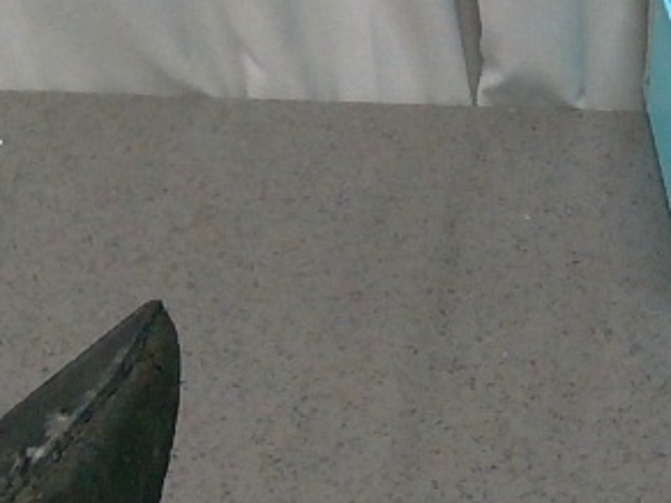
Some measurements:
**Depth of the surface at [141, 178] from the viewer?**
approx. 0.589 meters

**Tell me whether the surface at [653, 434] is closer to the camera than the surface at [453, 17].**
yes

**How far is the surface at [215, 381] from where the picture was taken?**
approx. 0.456 meters

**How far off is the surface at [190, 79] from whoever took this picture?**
approx. 0.662 meters

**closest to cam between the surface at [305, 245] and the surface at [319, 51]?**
the surface at [305, 245]

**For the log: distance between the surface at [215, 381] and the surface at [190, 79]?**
approx. 0.279 meters

